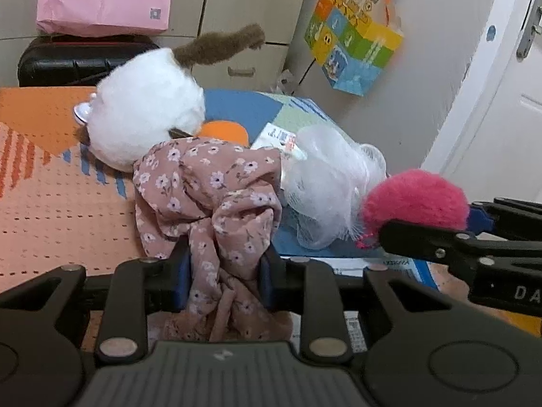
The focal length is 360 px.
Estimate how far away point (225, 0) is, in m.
0.99
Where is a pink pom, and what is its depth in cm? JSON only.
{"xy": [414, 196], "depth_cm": 17.8}
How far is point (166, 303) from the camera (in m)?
0.10
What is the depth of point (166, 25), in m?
0.79
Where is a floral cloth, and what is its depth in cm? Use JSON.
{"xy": [205, 190], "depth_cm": 14.3}
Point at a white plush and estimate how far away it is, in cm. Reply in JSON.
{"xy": [149, 97], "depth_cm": 21.0}
